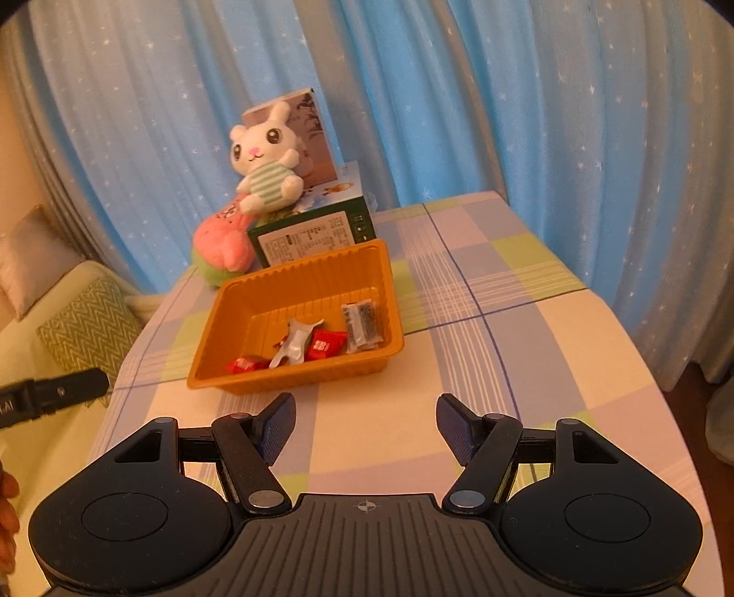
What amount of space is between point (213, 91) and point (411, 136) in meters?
0.564

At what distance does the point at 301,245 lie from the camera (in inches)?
22.12

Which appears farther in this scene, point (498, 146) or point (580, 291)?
point (498, 146)

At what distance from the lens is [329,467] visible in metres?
0.334

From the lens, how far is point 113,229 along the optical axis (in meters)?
1.166

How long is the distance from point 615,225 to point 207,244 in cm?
100.2

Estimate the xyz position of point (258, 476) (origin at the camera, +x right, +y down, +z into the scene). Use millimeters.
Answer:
(-22, 33, 65)

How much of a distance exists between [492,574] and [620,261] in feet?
3.582

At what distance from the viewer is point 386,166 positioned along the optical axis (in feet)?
2.437

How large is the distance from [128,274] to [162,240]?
0.336 meters

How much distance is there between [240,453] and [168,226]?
132.9 centimetres

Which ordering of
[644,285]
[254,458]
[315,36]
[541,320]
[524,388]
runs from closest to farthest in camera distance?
[254,458] → [524,388] → [541,320] → [315,36] → [644,285]

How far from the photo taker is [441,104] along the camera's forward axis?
676 millimetres

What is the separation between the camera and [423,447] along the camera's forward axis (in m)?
0.324

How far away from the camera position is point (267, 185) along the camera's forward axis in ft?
1.717

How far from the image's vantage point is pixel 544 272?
0.466 meters

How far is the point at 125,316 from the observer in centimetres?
115.4

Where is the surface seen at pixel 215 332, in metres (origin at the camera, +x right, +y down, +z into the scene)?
(-0.218, 0.021, 0.467)

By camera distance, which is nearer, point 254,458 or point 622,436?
point 254,458

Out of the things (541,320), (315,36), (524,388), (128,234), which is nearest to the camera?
(524,388)

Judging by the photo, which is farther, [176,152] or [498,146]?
[176,152]

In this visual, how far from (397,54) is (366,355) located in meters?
0.699

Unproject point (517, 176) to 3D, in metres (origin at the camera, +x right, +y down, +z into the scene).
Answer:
(0.371, -0.345, 0.735)
